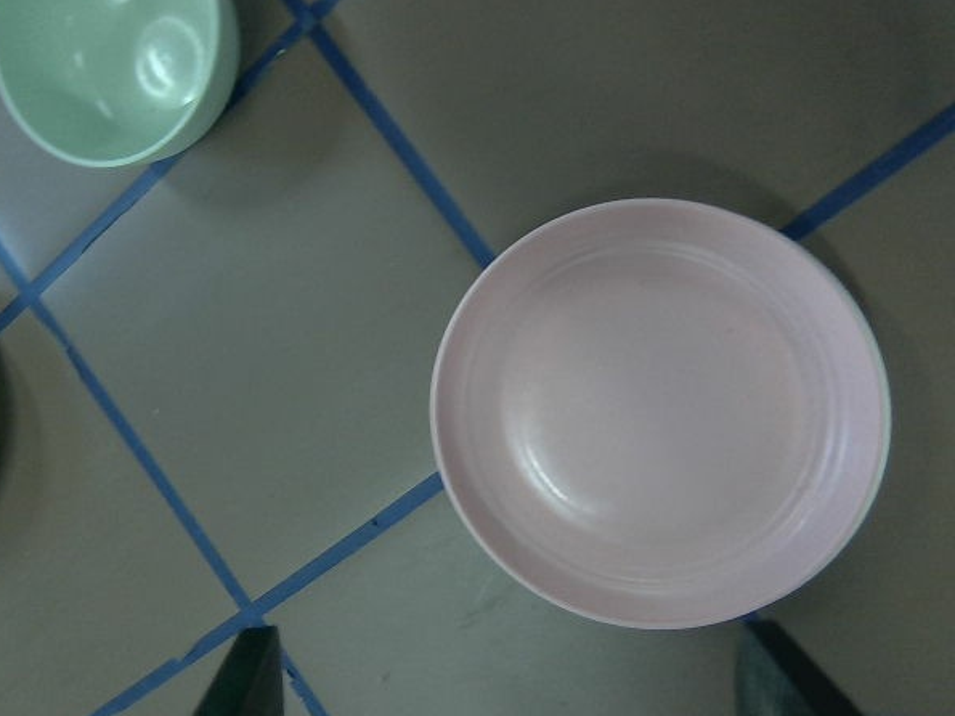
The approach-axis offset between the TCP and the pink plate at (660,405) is 20.1cm.
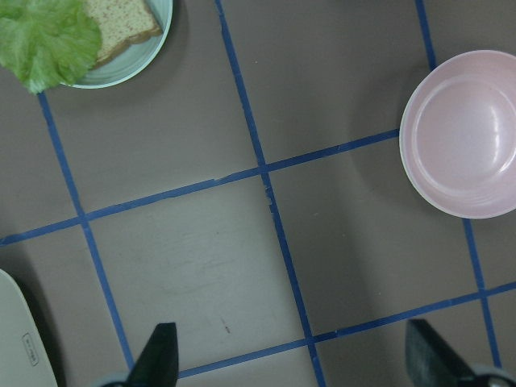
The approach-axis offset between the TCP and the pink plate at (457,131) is 32.0cm.
